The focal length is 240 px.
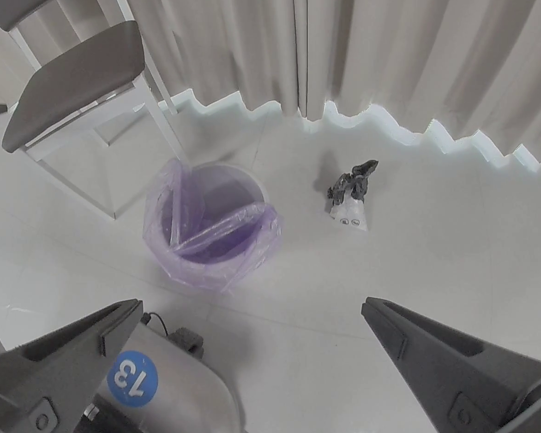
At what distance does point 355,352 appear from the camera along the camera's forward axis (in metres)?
0.545

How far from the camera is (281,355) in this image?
1.824ft

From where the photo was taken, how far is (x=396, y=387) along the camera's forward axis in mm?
502

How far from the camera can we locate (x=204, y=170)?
0.502 metres

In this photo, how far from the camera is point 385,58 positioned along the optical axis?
23.31 inches

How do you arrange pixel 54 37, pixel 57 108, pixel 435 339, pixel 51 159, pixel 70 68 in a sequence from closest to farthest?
pixel 435 339 < pixel 57 108 < pixel 70 68 < pixel 54 37 < pixel 51 159

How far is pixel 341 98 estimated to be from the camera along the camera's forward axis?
0.740 m

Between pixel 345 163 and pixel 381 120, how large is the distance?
258 millimetres

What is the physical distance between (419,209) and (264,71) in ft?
2.202

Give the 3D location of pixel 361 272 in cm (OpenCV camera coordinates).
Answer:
(24.2, 15.1, 61.9)

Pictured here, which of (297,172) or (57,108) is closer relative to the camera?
(57,108)

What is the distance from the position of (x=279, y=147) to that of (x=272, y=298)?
19.06 inches

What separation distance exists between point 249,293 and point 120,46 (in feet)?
2.239

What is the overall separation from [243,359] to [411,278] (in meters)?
0.482

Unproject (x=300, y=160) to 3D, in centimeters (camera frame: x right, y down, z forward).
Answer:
(9.9, -18.2, 76.9)

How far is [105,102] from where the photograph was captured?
38.3cm

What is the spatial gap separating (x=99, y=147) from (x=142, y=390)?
969mm

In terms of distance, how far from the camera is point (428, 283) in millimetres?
590

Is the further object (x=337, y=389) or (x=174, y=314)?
(x=174, y=314)

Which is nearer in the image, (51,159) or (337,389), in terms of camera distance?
(337,389)

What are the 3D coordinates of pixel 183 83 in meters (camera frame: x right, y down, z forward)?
(-0.362, -0.557, 0.868)

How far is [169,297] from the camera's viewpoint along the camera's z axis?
0.622 metres

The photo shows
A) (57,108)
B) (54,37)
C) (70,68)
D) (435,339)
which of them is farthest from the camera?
(54,37)
